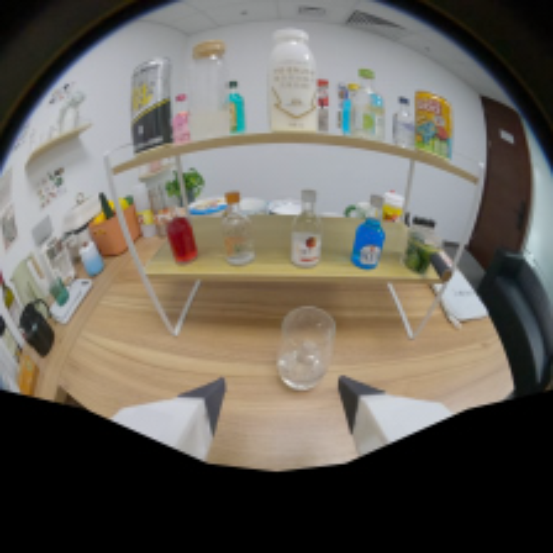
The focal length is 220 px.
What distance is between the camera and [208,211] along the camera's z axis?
0.62m

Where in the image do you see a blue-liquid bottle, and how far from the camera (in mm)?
[369,240], 253 mm

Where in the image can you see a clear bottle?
[238,233]

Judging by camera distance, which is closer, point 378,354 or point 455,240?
point 378,354

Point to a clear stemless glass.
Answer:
(304, 346)

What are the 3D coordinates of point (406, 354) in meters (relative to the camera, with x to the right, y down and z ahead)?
(0.245, 0.145, 0.337)

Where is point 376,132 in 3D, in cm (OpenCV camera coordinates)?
(10.6, -15.5, 17.0)

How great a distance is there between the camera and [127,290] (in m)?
0.49

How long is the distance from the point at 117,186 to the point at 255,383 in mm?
1301

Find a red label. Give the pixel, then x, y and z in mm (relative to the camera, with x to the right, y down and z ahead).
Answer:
(307, 235), at (37, -51, 253)

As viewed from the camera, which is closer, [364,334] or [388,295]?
[364,334]

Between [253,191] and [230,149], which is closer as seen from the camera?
[230,149]

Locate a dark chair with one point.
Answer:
[519,314]

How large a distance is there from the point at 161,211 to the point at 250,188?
4.856 ft

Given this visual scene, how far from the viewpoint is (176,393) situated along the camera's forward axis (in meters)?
0.29

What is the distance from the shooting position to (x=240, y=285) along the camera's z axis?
506 millimetres

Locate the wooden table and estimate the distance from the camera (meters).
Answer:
(137, 351), 0.348 meters

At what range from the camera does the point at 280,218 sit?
416 millimetres

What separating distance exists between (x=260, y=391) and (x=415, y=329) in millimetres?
336

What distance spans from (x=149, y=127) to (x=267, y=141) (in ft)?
0.49

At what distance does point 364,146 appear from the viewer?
16.8cm

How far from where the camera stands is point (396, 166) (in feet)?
5.51

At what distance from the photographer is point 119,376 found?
29.9 cm
